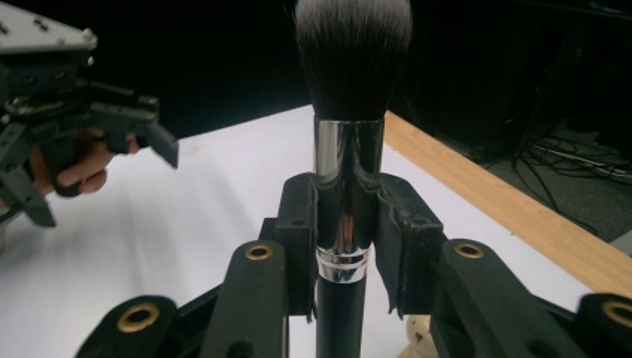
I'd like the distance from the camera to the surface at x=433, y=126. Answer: 167.7 centimetres
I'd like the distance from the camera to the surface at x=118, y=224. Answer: 37.7 centimetres
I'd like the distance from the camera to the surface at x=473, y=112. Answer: 152.5 centimetres
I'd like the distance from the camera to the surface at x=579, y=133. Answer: 171.6 centimetres
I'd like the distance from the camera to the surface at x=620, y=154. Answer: 158.7 centimetres
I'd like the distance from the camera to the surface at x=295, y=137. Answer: 52.3 centimetres
